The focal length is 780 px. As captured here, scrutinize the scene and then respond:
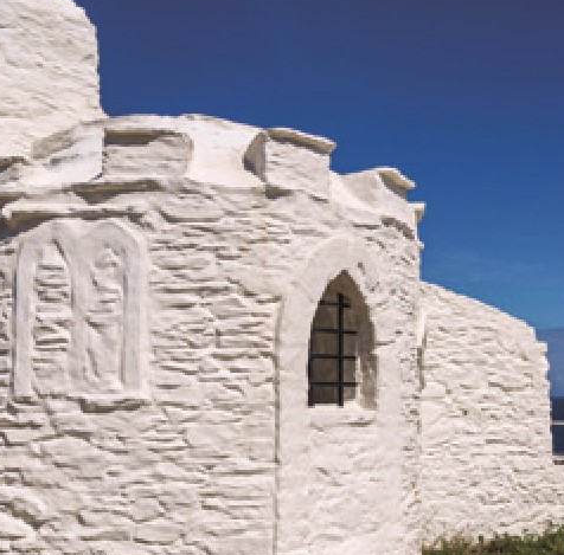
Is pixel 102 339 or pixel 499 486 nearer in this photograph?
pixel 102 339

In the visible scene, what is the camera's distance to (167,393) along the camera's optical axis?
24.1 feet

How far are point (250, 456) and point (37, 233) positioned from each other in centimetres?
303

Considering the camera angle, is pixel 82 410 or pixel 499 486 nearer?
pixel 82 410

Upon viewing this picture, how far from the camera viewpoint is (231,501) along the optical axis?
7247mm

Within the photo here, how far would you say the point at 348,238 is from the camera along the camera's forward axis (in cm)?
829

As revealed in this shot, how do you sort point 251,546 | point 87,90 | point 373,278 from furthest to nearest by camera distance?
point 87,90 → point 373,278 → point 251,546

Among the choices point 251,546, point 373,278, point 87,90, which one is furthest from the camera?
point 87,90

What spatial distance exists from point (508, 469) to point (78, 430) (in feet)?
21.9

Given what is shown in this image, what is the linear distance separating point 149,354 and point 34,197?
2.01m

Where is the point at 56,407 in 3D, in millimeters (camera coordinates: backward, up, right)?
(-7445, -1243, -2147)

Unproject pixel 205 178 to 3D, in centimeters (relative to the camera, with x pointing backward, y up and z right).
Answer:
(-783, 99, -76)

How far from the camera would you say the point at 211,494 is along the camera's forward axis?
7249mm

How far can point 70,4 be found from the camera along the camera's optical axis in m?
11.0

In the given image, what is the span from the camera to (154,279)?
7513 millimetres

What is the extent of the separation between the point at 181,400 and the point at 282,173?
8.25ft

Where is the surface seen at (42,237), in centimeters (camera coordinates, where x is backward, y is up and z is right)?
(-776, 39, -236)

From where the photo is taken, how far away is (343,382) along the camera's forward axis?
28.5 ft

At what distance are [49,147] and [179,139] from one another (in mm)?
2098

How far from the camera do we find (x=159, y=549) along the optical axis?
23.5 feet

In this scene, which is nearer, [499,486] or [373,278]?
[373,278]

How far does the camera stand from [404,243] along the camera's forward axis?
920cm

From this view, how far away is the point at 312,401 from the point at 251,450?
6.13 ft
